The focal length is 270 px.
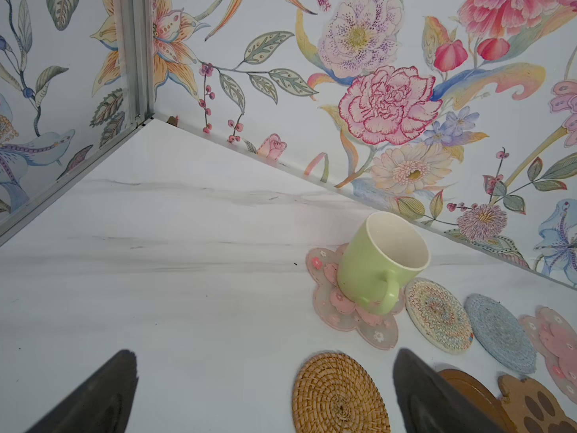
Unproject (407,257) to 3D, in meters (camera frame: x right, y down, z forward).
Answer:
(0.145, 0.047, 0.343)

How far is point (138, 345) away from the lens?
25.5cm

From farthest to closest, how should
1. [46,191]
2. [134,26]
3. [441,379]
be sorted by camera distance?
[134,26] > [46,191] > [441,379]

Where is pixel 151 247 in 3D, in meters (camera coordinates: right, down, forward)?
(-0.175, 0.037, 0.325)

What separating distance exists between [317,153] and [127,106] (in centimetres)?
39.1

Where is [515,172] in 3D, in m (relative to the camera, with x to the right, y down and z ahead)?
(0.405, -0.074, 0.516)

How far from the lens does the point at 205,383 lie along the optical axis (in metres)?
0.257

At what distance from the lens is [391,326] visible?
37.3 cm

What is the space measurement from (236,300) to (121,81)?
0.434 m

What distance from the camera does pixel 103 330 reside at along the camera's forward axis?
252 mm

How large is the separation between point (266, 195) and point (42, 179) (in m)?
0.344

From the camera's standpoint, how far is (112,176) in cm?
37.5

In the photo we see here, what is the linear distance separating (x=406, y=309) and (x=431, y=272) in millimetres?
109

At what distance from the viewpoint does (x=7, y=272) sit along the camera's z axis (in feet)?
0.826

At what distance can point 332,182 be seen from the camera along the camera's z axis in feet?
1.898

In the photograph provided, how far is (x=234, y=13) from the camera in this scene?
418 millimetres

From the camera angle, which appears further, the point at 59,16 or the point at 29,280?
the point at 59,16

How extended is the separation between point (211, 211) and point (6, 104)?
0.887 feet

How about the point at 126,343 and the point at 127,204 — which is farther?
the point at 127,204

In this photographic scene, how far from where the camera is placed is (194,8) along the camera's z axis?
1.378ft

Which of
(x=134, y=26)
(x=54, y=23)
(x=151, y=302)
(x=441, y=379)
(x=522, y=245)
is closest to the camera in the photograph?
(x=441, y=379)

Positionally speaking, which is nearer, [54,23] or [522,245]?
[54,23]

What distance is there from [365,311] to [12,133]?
1.661ft
